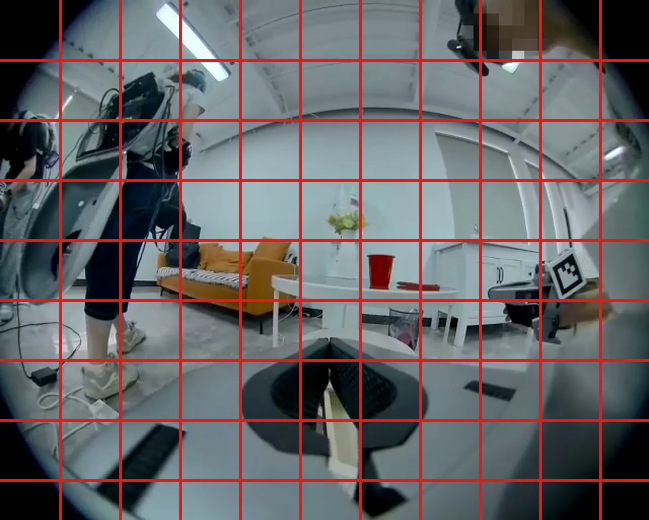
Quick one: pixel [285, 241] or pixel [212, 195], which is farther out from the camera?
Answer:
Pixel [212, 195]
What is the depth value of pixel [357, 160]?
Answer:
1.58 metres
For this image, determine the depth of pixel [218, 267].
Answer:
1.49 metres
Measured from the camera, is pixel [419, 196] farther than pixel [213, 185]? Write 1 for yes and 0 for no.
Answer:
0
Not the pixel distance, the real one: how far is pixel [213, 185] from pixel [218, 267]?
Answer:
1.62 metres
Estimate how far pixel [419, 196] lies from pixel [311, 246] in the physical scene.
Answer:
1.27 metres
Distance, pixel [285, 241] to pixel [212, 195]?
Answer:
1.67 metres
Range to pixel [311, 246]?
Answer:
1.61 metres
